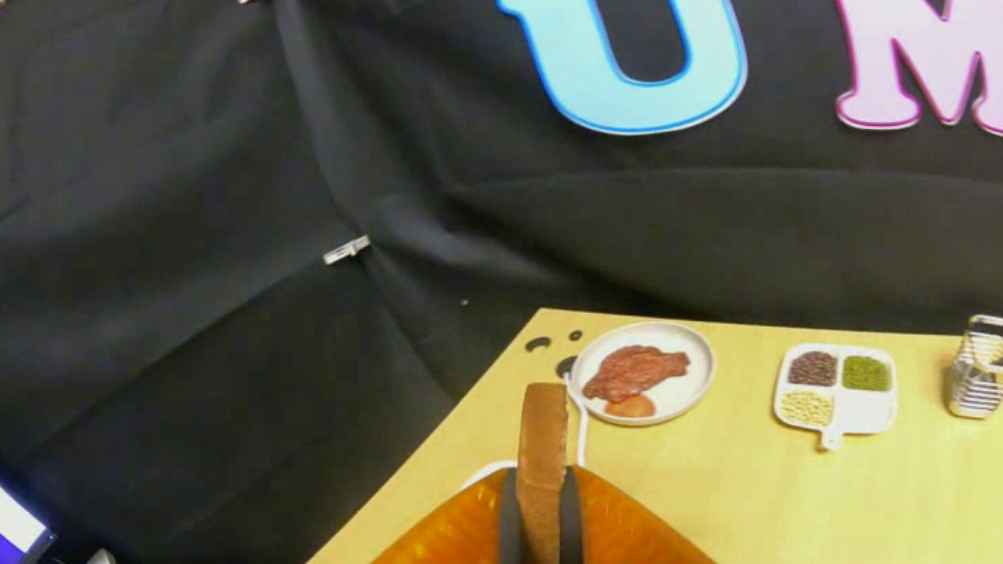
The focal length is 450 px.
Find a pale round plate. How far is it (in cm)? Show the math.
Location: (671, 338)
Opposite edges: (570, 373), (712, 373)
Apparent size = 712 − 570 = 142 px
Physical size ≈ 20.5 cm
Depth = focal length × physical size / apparent size = 450 × 20.5 / 142 = 65.0 cm
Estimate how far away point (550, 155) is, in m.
0.685
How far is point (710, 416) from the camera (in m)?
0.526
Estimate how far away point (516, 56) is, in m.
0.587
